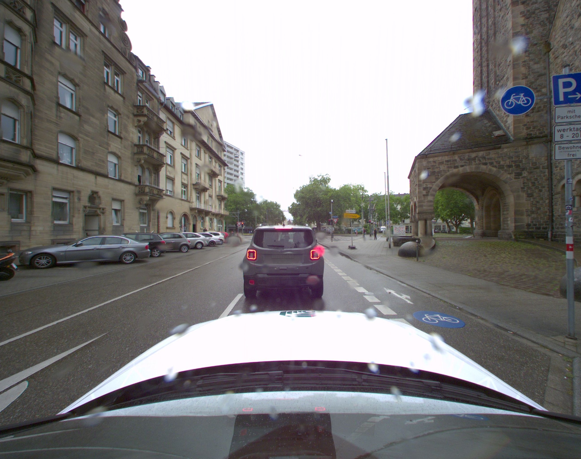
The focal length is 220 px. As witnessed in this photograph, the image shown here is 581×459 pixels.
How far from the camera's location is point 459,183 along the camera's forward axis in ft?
63.6

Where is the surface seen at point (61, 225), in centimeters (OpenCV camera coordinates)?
(-1446, -18, 1350)

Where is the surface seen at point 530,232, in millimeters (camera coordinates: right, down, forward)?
(14761, 274, 13627)

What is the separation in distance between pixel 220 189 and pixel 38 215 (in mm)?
32864

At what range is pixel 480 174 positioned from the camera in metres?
15.4

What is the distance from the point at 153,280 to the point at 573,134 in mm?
9940

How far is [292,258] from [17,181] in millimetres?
16215

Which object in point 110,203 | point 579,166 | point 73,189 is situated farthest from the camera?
point 110,203

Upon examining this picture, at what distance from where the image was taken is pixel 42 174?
493 inches

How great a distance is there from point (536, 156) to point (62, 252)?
2605cm

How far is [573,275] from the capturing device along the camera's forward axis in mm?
4488

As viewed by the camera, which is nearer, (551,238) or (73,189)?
(551,238)

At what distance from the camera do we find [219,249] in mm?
19163

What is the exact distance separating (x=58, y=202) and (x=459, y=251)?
23.6 m

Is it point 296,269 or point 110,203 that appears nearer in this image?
point 296,269

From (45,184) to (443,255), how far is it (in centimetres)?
2211

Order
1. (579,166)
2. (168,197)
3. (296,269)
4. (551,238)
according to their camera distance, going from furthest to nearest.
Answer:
(168,197) > (551,238) > (579,166) > (296,269)

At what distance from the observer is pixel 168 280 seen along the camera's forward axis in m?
6.90

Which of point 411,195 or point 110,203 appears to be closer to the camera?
point 110,203

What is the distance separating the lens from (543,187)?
530 inches

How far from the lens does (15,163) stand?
34.1ft

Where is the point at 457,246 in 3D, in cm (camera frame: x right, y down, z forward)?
(939, 106, 1251)

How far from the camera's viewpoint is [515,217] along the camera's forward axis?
45.9ft
